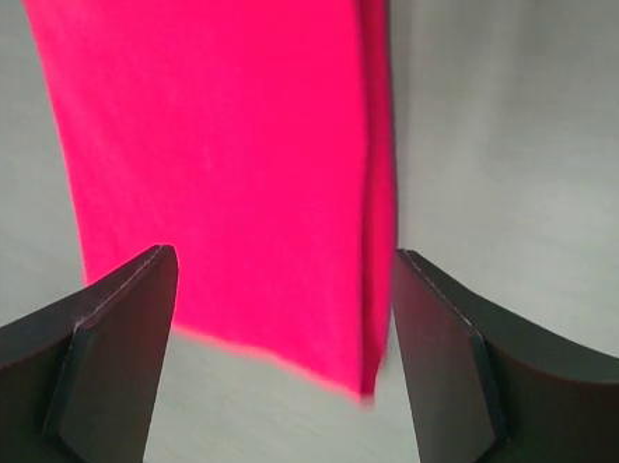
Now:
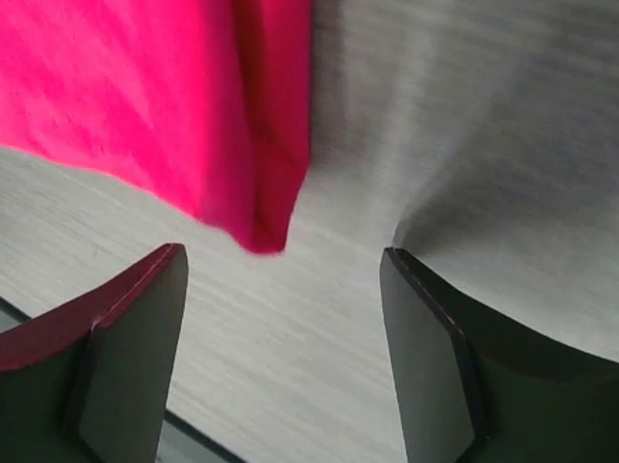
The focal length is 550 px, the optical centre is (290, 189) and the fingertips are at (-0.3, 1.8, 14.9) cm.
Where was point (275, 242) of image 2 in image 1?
[369, 393]
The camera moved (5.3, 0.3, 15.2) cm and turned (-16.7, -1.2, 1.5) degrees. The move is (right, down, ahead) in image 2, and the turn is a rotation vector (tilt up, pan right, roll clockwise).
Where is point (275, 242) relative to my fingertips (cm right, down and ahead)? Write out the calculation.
In image 1: (369, 393)
Lens distortion: small
Corrected for the turn = (369, 393) rotated by (16.7, 1.2, -1.5) degrees = (379, 222)
Shift in x = 379 − 275 = 104 px
Pixels from centre = 379 − 290 = 89 px
Depth = (focal length × move right − pixels from centre × move ahead) / shift = (550 × 5.3 − 89 × 15.2) / 104 = (2915 − 1352.8) / 104 = 1562.2 / 104 = 15.0 cm
Right of the camera = (x − centre x) × depth / focal length = (275 − 290) × 15.0 / 550 = -0.4 cm
Down from the camera = (y − centre y) × depth / focal length = (242 − 189) × 15.0 / 550 = 1.4 cm
Offset = (right, down, depth) − fingertips = (-0.4, 1.4, 15.0) − (-0.3, 1.8, 14.9) = (-0.1, -0.4, 0.1) cm
Would closing now pinch that exact spot? yes
